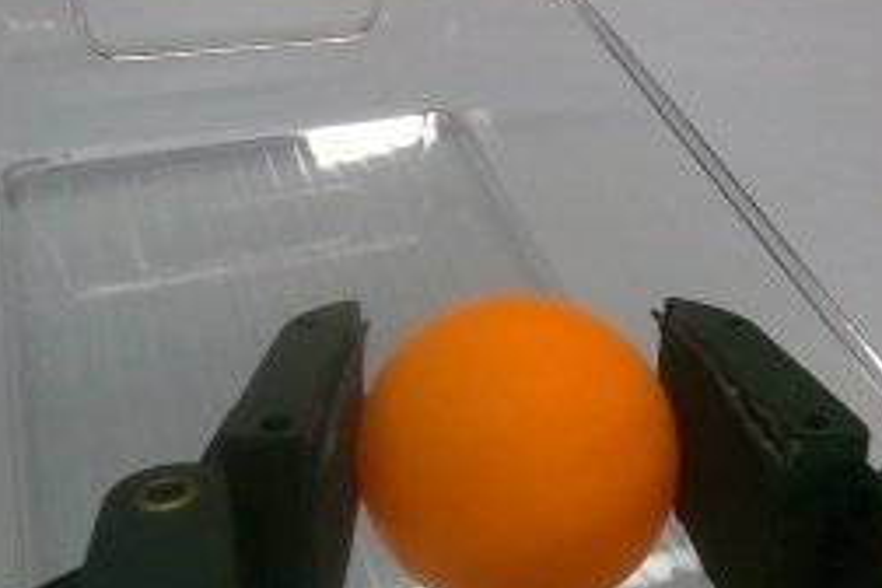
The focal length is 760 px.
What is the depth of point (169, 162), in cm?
24.9
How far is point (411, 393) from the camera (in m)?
0.086
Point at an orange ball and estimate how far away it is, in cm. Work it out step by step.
Pixel: (516, 456)
Endpoints: (406, 343), (631, 568)
Size in the image = sqrt((631 - 406)^2 + (568 - 343)^2) = 318 px
True size: about 3.5 cm
Distance from the camera = focal length * true size / size in the image = 760 * 3.5 / 318 = 8.4 cm
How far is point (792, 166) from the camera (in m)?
0.297
